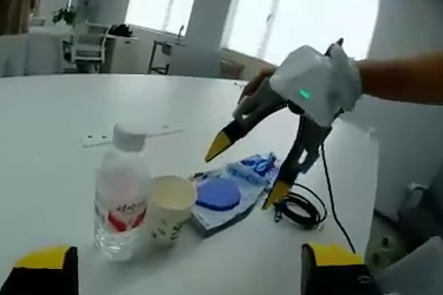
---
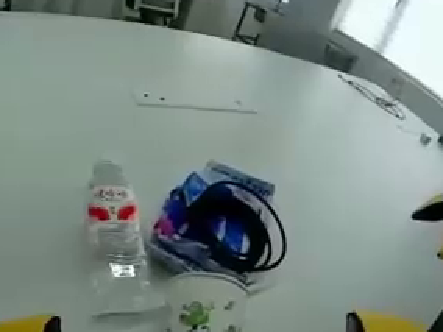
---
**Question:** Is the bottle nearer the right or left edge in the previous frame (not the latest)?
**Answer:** Left.

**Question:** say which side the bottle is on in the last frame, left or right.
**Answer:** Left.

